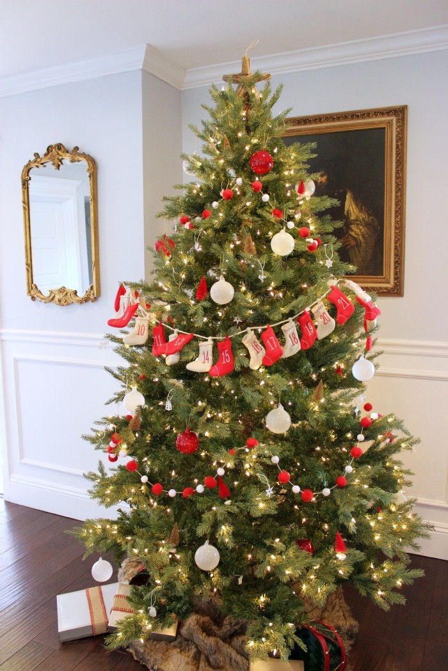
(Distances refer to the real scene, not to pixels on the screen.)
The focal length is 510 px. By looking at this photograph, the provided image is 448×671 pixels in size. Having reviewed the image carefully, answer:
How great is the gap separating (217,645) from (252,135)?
1884mm

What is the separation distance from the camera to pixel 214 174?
183cm

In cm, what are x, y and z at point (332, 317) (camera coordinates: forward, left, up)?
(179, -38, 6)

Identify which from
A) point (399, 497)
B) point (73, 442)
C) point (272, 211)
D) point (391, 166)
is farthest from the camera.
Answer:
point (73, 442)

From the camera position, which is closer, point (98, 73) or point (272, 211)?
point (272, 211)

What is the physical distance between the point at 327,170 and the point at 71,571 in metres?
2.48

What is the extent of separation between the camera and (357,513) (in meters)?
1.89

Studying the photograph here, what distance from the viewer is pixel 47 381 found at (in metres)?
3.18

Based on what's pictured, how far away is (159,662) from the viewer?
76.7 inches

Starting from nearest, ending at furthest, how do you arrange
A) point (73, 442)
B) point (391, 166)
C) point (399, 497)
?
point (399, 497)
point (391, 166)
point (73, 442)

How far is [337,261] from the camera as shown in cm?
189

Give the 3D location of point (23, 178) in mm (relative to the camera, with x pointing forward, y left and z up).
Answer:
(3051, 1198, 938)

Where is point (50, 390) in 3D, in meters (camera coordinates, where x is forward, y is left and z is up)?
(3.18, 1.08, -0.34)

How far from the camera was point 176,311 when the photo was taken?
1823 millimetres

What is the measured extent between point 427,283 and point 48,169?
220cm

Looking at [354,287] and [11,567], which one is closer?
[354,287]

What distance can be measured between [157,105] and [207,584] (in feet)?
7.78

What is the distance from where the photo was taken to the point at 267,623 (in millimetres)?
1752

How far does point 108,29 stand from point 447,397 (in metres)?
2.44

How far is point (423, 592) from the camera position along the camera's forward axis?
2439mm

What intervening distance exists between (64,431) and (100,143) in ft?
5.61

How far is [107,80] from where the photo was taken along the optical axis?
2744mm
